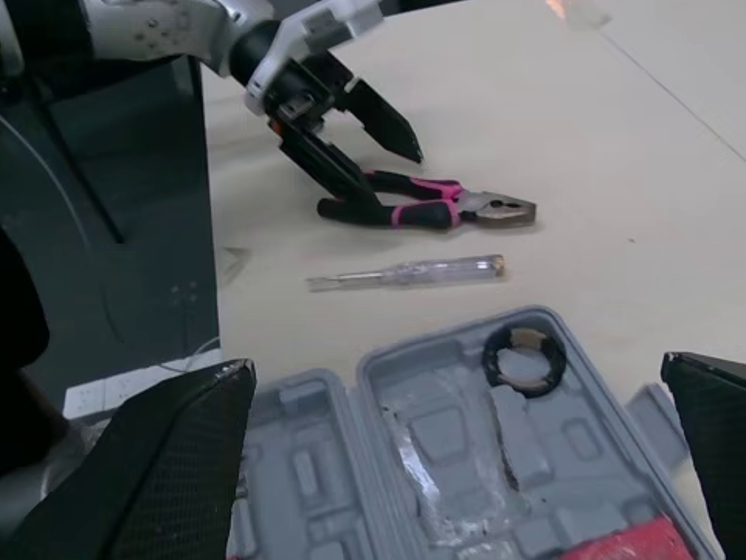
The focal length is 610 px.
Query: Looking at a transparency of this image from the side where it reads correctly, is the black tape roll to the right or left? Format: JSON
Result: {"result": "right"}
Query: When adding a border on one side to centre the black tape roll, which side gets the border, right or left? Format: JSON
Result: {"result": "right"}
